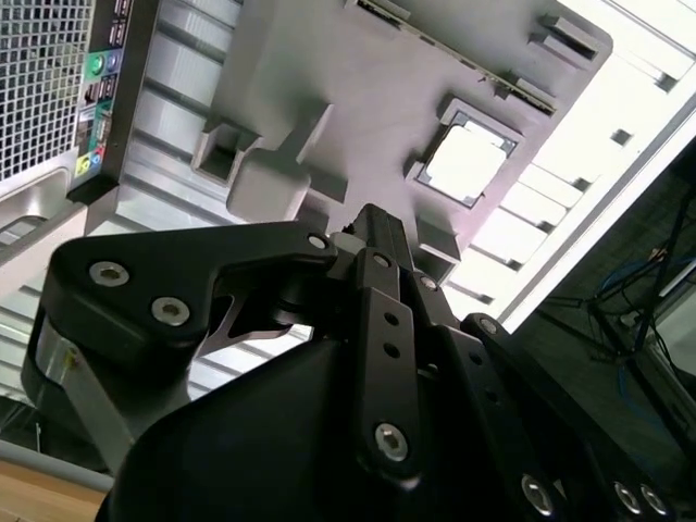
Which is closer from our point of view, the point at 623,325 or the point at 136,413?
the point at 136,413

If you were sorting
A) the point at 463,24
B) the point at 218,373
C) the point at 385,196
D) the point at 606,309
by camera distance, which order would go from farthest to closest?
the point at 606,309, the point at 218,373, the point at 385,196, the point at 463,24

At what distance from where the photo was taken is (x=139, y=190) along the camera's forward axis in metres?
0.344

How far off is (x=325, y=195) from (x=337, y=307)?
0.592 feet

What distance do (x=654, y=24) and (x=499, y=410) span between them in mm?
294

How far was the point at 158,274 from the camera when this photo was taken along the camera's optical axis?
3.18 inches

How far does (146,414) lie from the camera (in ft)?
0.224

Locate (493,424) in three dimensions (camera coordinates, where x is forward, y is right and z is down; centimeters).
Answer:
(7.7, 2.6, 3.0)

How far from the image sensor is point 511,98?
26.0 centimetres

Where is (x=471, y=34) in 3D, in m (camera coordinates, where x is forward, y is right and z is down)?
(0.266, 0.078, -0.139)

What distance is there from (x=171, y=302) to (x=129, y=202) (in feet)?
1.035

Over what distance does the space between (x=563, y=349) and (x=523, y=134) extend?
134.8 centimetres

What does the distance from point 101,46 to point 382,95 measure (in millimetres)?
173

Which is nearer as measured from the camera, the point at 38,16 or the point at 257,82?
the point at 38,16

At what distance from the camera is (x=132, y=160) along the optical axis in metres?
0.332

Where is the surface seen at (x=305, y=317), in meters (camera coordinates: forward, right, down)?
(0.113, -0.011, 0.016)

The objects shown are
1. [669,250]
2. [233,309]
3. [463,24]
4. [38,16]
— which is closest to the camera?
[233,309]

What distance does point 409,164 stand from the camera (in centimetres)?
31.1

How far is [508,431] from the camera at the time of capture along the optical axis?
0.255 ft

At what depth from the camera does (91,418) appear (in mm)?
72

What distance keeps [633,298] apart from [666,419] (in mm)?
464

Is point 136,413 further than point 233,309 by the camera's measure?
No

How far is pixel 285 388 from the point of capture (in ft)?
0.243
